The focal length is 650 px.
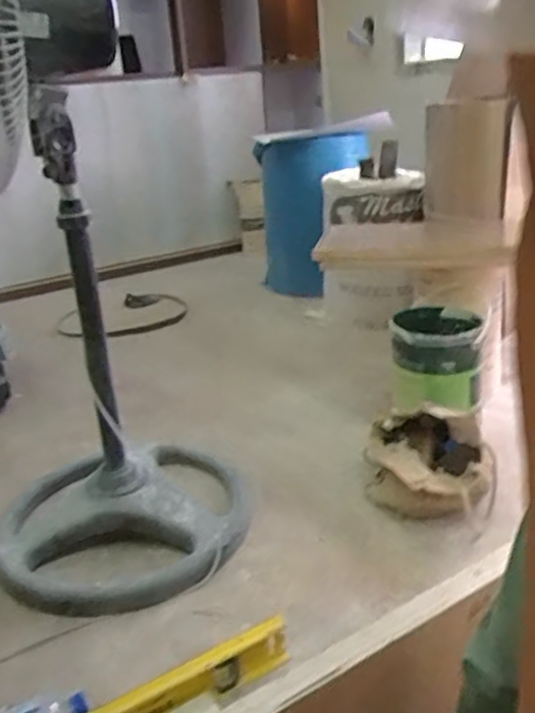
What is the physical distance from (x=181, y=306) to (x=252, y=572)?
1447mm

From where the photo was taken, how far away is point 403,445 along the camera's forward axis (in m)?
1.069

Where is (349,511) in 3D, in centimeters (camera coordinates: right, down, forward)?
(13.1, 24.9, 107.0)

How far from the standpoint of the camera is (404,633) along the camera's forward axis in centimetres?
77.2

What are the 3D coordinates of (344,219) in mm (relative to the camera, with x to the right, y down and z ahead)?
(198, -351, 1649)

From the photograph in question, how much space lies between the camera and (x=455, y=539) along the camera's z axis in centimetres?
96.8

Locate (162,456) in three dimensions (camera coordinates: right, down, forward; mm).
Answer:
(-191, 181, 1199)

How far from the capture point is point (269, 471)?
3.871 ft

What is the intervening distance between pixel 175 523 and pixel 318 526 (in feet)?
0.729

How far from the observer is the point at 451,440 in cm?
111.3

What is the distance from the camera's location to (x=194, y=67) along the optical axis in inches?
101.62

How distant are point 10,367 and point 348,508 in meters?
0.884

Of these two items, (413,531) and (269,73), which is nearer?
(413,531)

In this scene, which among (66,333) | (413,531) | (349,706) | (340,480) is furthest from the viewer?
(66,333)

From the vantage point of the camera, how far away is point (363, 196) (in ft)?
5.479

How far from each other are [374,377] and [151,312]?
0.955 metres

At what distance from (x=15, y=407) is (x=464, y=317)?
999 mm

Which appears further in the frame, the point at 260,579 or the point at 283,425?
the point at 283,425

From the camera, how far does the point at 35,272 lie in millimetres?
2123

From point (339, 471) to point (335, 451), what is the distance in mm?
73

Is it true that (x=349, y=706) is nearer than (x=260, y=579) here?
Yes

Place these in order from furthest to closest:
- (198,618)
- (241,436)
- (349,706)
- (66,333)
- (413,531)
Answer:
(66,333) → (241,436) → (413,531) → (198,618) → (349,706)
